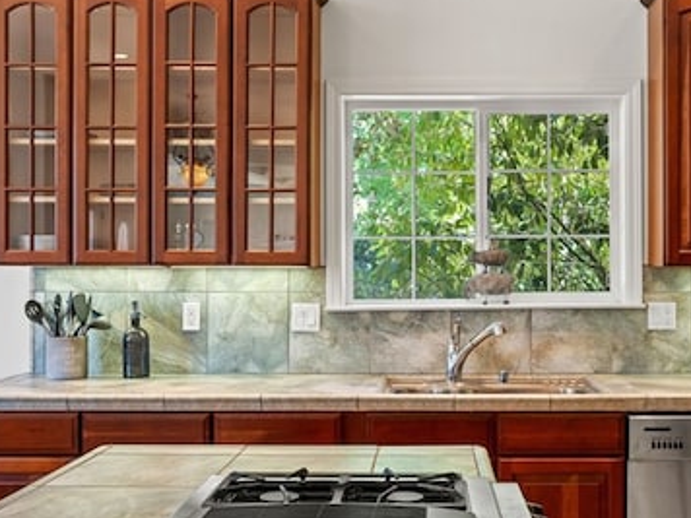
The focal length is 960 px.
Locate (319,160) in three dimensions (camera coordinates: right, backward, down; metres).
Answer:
(-0.10, -3.76, -0.38)

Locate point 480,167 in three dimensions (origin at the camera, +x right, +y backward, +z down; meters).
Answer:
(0.56, -3.94, -0.38)

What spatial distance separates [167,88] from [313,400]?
1.29 metres

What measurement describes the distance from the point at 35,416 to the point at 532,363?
187cm

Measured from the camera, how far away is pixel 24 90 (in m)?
3.70

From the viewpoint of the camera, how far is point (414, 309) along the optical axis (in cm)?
385

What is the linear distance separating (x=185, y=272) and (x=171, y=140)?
0.58 m

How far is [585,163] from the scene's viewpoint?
3.92 metres

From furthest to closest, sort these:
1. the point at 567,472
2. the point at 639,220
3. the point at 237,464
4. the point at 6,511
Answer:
1. the point at 639,220
2. the point at 567,472
3. the point at 237,464
4. the point at 6,511

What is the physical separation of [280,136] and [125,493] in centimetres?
205

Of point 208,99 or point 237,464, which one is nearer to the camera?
point 237,464

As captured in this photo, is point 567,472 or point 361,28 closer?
point 567,472

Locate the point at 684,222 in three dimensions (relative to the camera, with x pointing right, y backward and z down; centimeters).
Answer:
(125, -344, -14)

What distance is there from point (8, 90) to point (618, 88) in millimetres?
2334

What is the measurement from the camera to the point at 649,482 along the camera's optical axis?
3100mm

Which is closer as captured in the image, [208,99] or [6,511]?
[6,511]

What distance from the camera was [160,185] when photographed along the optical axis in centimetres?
361

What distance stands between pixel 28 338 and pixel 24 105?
3.09ft

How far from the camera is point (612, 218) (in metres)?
3.88

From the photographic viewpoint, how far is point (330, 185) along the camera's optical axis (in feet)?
12.8

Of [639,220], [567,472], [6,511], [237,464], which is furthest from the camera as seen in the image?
[639,220]

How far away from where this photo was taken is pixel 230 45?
11.8 feet

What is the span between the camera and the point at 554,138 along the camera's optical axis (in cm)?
392
